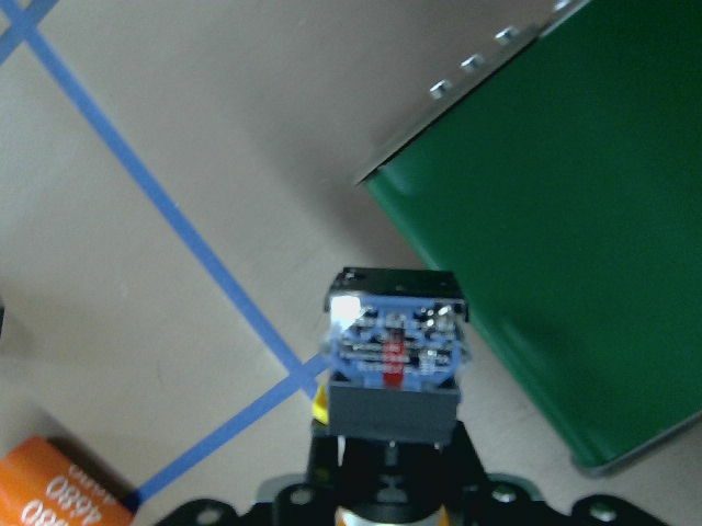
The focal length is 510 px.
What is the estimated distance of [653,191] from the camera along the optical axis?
0.18 meters

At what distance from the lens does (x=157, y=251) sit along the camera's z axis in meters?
0.28

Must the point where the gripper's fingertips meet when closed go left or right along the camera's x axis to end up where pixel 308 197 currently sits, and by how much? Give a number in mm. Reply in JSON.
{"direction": "left", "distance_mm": 36}

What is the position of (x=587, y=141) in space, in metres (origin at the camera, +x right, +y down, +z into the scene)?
(0.081, -0.042, 0.177)

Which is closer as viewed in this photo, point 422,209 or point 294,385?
point 422,209

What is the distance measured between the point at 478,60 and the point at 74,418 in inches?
12.19

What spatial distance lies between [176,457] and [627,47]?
0.31 meters

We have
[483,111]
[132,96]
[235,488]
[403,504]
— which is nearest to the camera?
[403,504]

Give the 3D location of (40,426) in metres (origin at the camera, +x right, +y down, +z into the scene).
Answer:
(-0.198, 0.103, 0.317)

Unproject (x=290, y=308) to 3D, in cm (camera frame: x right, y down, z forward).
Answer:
(-3.6, 2.6, 28.0)

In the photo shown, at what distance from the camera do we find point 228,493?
30.9 centimetres

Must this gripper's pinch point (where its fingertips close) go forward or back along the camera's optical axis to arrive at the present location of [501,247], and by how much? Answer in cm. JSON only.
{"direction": "forward", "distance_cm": 2.8}

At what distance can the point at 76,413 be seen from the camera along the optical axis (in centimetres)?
31.1

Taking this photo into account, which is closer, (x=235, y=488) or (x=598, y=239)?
(x=598, y=239)

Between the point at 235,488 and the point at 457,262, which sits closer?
the point at 457,262

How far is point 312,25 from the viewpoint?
0.814ft

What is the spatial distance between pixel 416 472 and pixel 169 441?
0.734ft

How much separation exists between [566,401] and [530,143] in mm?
101

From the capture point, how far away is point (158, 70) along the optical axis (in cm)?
26.2

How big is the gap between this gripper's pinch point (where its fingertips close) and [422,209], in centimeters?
8.4

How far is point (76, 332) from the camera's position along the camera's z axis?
300 millimetres

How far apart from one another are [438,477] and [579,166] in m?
0.12

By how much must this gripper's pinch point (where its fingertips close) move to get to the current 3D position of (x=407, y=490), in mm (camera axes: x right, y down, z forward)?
(1, 0, -31)

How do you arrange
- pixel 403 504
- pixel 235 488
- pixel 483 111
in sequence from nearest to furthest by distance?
pixel 403 504 → pixel 483 111 → pixel 235 488

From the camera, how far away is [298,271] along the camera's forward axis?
0.28m

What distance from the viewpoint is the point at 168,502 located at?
316mm

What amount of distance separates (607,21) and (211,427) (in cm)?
28.0
